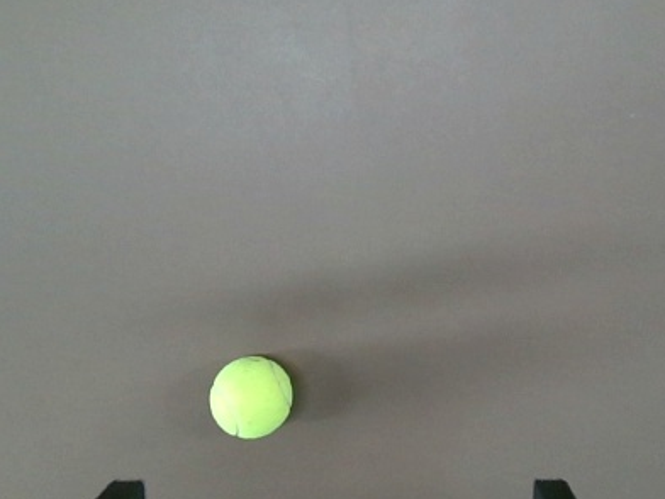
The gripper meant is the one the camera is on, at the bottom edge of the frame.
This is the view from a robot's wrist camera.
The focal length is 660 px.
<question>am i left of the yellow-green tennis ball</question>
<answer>No.</answer>
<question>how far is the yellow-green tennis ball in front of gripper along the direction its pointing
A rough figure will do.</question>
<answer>Around 35 cm.</answer>
